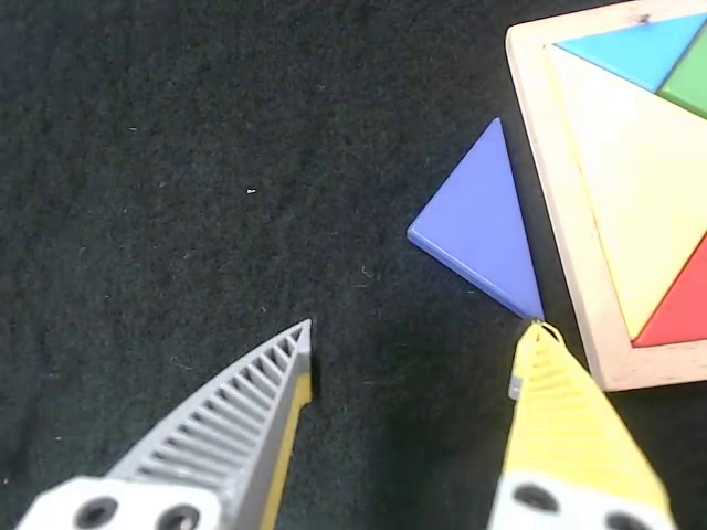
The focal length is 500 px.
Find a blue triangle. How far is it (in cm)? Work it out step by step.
Position in the image: (470, 226)
Opposite edges: (412, 242), (521, 218)
Apparent size = √((521 - 412)² + (242 - 218)²) = 112 px
Physical size ≈ 3.3 cm
Distance = focal length × physical size / apparent size = 500 × 3.3 / 112 = 14.7 cm
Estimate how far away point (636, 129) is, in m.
0.15
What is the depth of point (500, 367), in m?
0.14
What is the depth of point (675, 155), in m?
0.15
